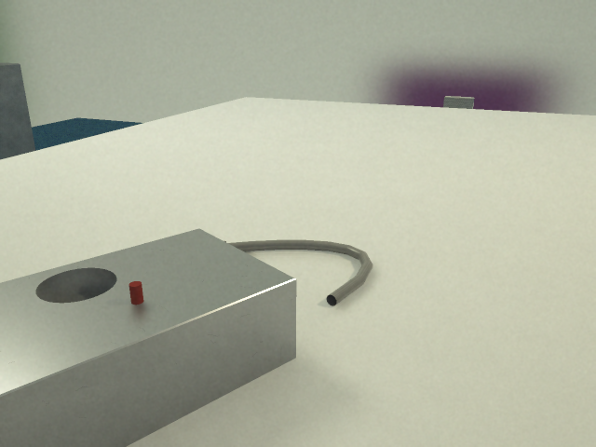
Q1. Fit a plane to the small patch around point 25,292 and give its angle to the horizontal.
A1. 0°.

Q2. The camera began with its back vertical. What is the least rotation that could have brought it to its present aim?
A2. 21°.

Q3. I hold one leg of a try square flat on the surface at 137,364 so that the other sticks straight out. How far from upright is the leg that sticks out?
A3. 90°.

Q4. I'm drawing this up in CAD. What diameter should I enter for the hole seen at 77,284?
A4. 3.0 centimetres.

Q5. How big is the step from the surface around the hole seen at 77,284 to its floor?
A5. 1.1 centimetres.

